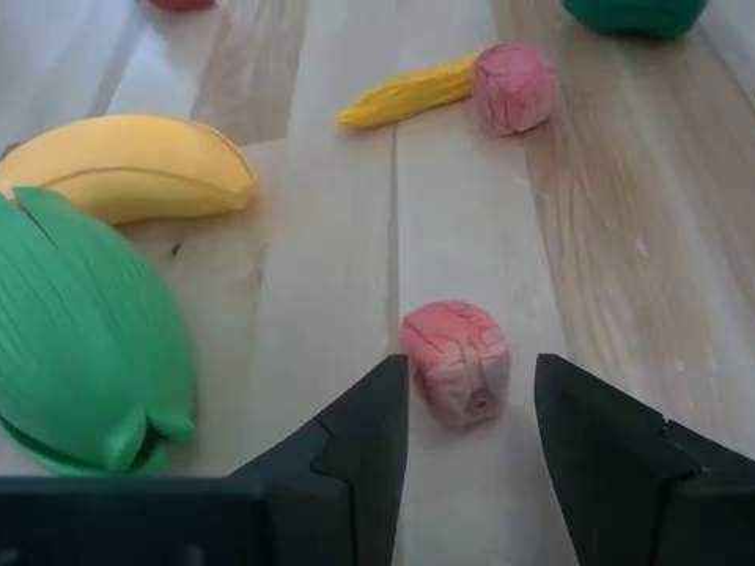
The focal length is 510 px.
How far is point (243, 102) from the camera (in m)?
0.21
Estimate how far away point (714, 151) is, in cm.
16.2
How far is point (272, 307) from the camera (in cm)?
15.5
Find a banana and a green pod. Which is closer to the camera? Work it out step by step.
Banana: at (125, 165), depth ≈ 16.0 cm
Green pod: at (62, 330), depth ≈ 11.3 cm
Comparison: 11.3 < 16.0
Closer to the camera: green pod
